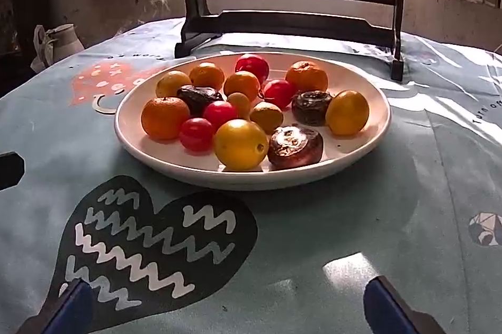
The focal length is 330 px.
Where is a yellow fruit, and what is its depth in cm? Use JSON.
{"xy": [240, 140], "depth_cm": 22.4}
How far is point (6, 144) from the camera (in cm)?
33.0
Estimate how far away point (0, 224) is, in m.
0.232
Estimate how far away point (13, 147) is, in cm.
32.3
